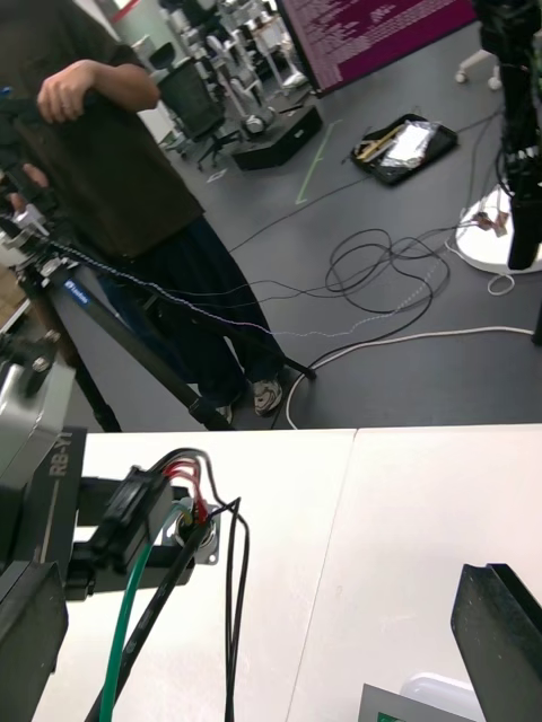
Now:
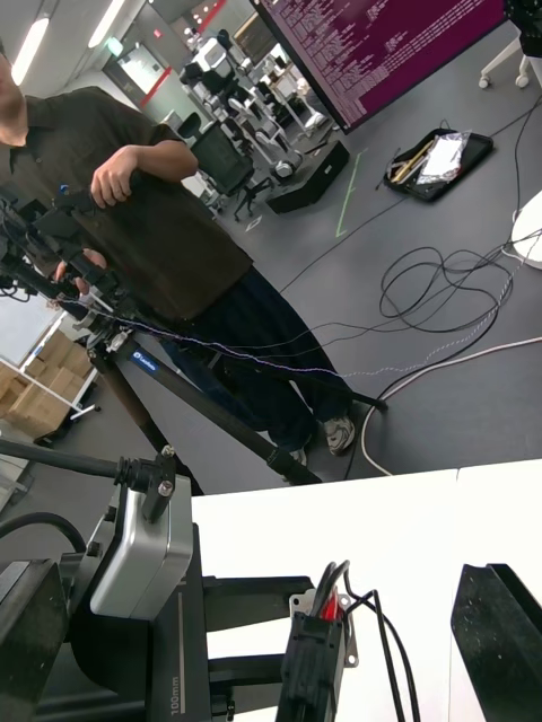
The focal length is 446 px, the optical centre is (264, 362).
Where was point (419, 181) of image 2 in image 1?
[383, 162]
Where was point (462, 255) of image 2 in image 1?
[409, 242]
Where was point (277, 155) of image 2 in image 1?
[250, 108]
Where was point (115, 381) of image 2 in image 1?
[44, 309]
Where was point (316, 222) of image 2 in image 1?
[279, 186]
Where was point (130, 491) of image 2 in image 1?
[11, 367]
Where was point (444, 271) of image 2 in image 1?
[390, 255]
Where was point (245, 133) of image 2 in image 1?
[221, 78]
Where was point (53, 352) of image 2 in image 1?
out of view
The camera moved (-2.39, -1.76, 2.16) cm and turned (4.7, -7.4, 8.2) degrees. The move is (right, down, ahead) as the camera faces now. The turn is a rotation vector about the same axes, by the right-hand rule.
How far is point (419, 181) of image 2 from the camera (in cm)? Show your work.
In image 1: (383, 162)
Lens distortion: small
Without the rotation = (383, 162) rotated by (-4.7, 7.4, -8.2) degrees = (414, 179)
Parallax in x = 414 - 419 = -5 px, too small to triangulate
Depth ≈ 249.9 cm
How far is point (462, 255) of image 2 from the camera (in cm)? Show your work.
In image 1: (409, 242)
Lens distortion: small
Without the rotation = (409, 242) rotated by (-4.7, 7.4, -8.2) degrees = (455, 251)
Parallax in x = 455 - 462 = -7 px, too small to triangulate
Depth ≈ 192.5 cm
